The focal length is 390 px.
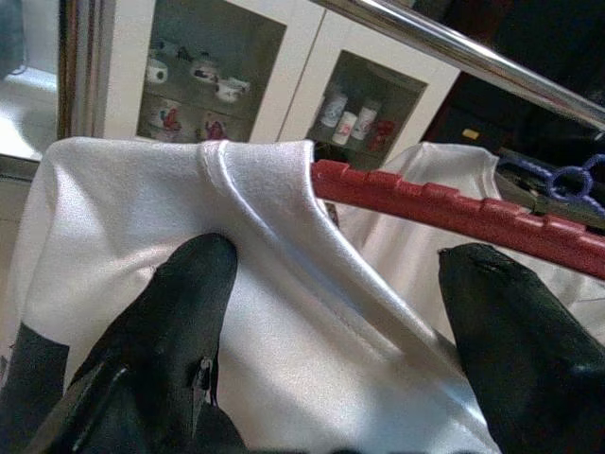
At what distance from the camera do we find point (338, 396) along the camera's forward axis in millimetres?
100

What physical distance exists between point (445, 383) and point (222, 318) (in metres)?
0.056

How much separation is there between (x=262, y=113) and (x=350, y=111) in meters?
0.278

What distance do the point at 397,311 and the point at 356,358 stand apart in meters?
0.019

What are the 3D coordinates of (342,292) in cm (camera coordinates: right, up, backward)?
(0.9, -1.5, -9.3)

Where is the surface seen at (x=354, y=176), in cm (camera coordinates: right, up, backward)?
(1.1, 1.2, -8.6)

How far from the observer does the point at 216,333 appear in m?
0.089

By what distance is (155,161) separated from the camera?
0.312 feet

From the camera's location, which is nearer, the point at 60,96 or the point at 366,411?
the point at 366,411

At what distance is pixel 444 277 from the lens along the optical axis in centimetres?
9.2

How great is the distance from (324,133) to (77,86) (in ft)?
2.623

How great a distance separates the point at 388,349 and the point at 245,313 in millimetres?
38

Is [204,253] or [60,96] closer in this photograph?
[204,253]

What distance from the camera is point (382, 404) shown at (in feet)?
0.320

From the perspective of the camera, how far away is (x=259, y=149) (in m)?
0.087

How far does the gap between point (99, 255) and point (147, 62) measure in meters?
0.777

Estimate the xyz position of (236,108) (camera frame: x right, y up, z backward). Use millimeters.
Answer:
(-166, 290, -912)

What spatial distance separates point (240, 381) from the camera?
0.104 meters

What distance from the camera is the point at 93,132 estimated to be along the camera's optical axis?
265 millimetres

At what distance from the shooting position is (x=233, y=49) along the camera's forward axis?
34.82 inches
